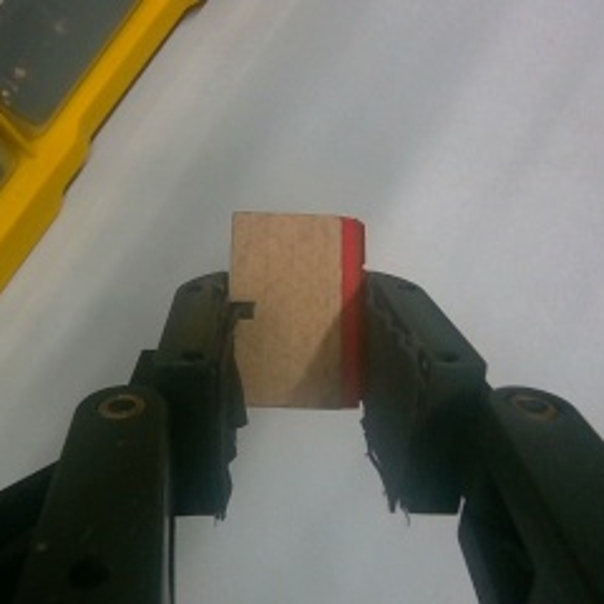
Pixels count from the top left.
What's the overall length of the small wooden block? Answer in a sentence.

I make the small wooden block about 3.1 centimeters.

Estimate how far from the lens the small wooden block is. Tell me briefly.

Close to 8.9 centimeters.

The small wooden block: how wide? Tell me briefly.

The small wooden block: about 1.7 centimeters.

